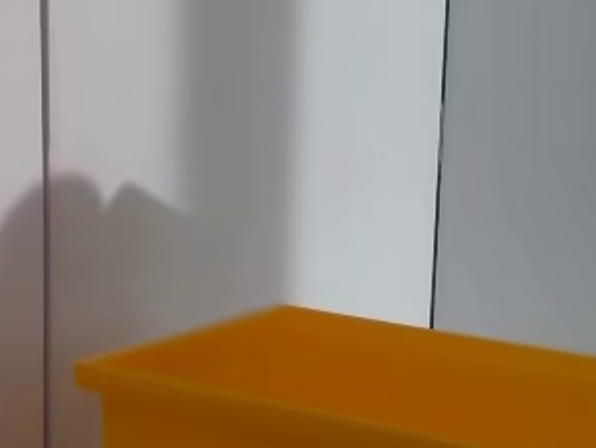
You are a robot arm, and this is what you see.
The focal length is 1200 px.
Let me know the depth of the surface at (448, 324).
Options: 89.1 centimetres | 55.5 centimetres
89.1 centimetres
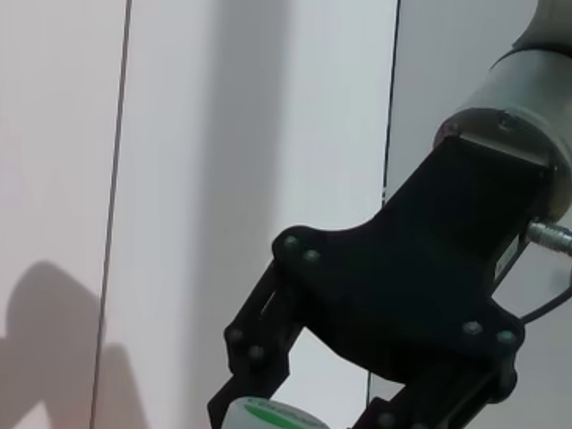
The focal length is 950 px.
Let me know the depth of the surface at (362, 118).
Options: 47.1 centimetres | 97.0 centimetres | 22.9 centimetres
97.0 centimetres
